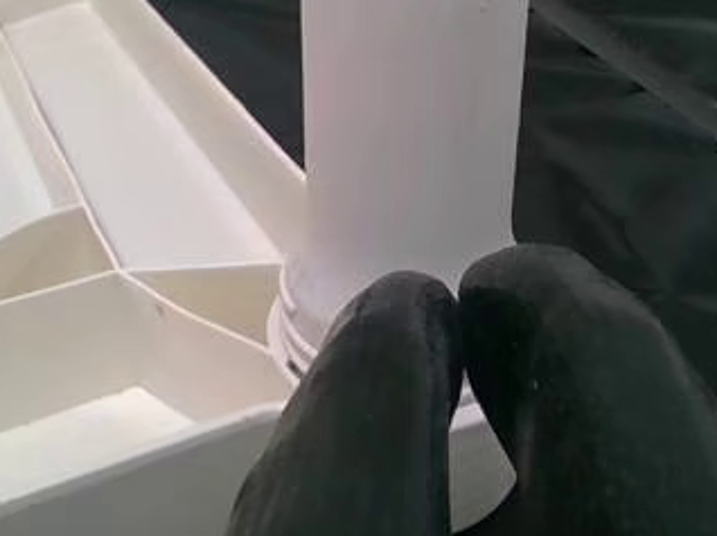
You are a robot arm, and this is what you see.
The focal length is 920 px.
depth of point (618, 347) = 0.072 meters.
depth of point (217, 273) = 0.189 meters.
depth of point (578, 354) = 0.072 meters.
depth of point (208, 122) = 0.251 meters.
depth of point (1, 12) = 0.333 meters.
